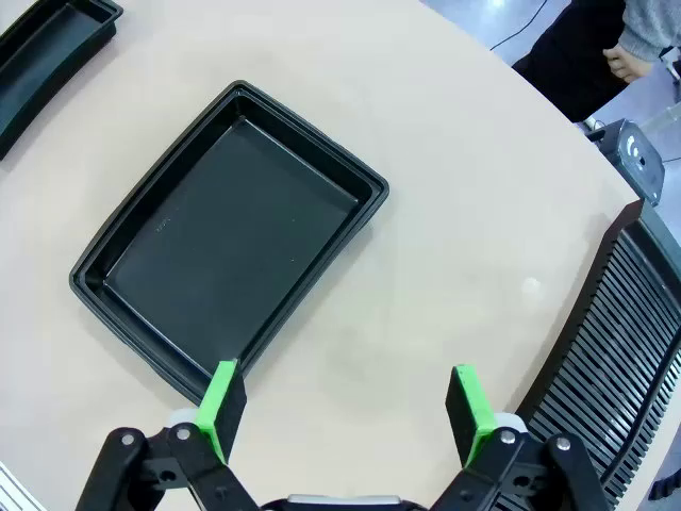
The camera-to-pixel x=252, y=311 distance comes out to 0.255 m.
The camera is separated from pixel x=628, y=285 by 0.288 m.
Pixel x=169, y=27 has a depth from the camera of 0.279 m.
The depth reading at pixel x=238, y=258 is 0.259 m.
